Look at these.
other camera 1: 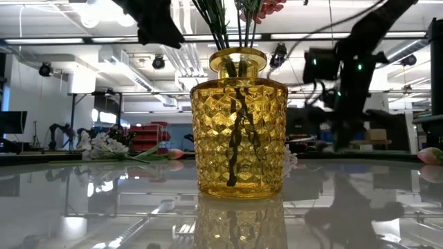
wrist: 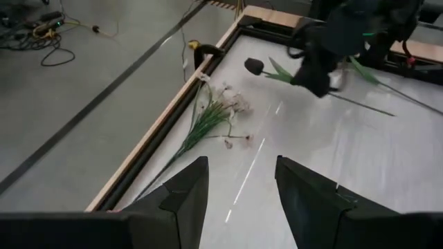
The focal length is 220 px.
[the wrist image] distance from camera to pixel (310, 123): 47.4 centimetres
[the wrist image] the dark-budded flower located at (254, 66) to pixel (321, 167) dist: 26.0 centimetres
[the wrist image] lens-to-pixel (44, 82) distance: 180.3 centimetres
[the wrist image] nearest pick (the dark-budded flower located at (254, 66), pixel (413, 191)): pixel (413, 191)
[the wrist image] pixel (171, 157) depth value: 42.3 centimetres
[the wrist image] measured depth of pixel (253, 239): 34.7 centimetres
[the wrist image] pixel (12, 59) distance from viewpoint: 197.1 centimetres
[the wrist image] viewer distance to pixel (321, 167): 41.6 centimetres
